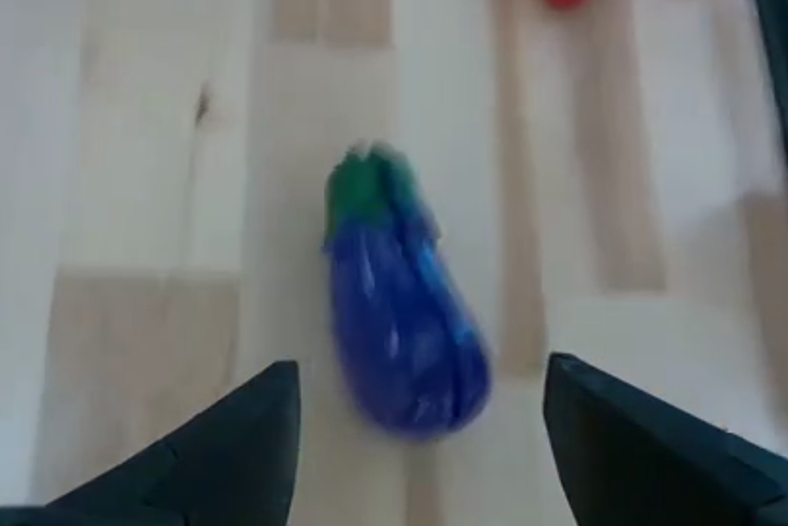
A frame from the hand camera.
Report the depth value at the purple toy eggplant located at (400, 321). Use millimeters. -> 142
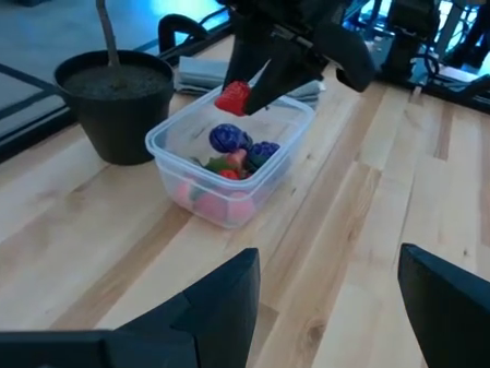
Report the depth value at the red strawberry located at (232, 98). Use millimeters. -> 330
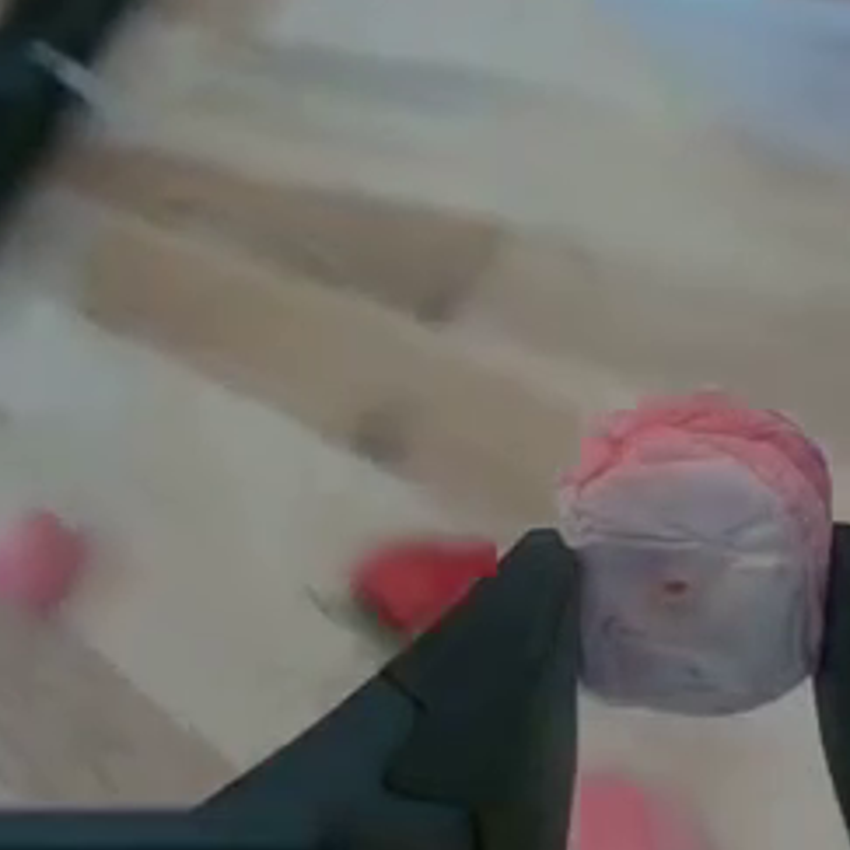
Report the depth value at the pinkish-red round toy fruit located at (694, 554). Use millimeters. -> 100
